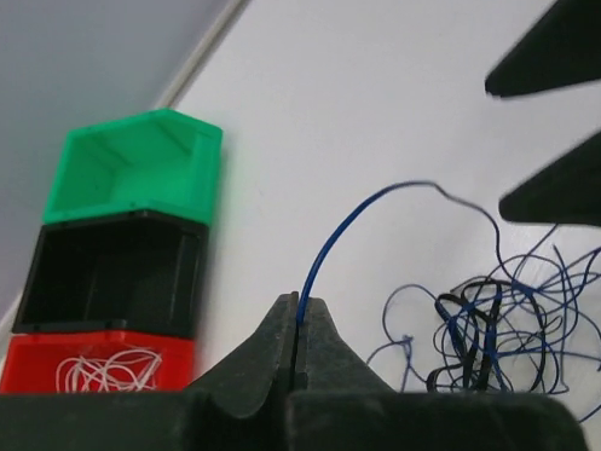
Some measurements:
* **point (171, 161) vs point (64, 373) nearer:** Point (64, 373)
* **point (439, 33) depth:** 52.4 centimeters
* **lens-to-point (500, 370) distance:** 35.9 centimeters
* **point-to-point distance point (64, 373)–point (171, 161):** 26.6 centimeters
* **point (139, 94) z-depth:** 64.1 centimeters
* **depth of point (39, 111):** 55.1 centimeters
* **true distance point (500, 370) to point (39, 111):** 54.7 centimeters
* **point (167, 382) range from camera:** 42.5 centimeters
